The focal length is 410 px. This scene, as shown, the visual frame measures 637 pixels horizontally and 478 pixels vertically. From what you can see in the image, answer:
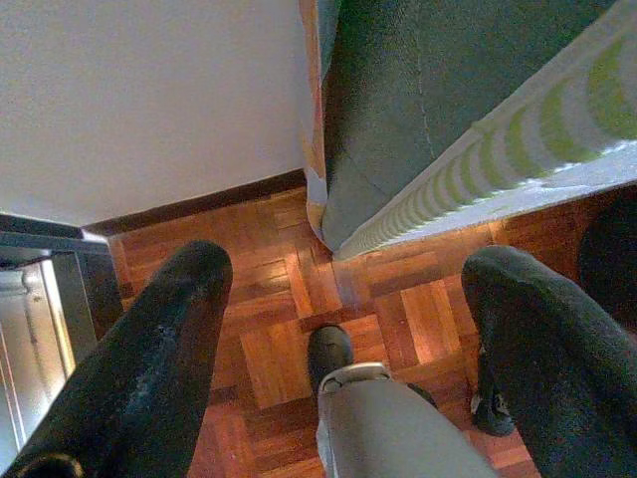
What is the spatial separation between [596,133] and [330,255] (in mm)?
594

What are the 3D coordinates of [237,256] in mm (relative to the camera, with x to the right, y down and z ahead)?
(-135, 26, 665)

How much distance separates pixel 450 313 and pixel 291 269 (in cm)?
27.5

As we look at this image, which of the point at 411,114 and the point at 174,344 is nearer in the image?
the point at 174,344

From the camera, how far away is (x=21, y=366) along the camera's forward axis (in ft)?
1.701

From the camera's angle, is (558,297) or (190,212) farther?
(190,212)

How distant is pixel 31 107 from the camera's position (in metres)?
0.270

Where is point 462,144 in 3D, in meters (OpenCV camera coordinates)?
(0.040, -0.027, 0.111)

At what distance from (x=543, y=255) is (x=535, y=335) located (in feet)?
2.259

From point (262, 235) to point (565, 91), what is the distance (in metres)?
0.609

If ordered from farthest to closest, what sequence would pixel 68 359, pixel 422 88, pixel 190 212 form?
pixel 190 212 > pixel 68 359 > pixel 422 88

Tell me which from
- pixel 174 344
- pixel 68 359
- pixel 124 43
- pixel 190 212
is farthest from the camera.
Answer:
pixel 190 212

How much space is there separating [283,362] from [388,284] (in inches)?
8.51

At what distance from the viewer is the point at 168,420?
6.4 centimetres

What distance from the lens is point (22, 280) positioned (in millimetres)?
549

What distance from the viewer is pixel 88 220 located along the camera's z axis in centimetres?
60.2

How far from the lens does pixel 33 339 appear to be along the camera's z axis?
0.544 metres

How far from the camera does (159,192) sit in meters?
0.551

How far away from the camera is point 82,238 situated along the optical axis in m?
0.612

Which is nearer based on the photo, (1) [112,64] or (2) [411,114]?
(2) [411,114]

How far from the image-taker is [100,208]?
55.7 cm

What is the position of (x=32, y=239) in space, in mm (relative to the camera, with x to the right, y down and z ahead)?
(-363, -2, 507)

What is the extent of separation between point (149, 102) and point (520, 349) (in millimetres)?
303
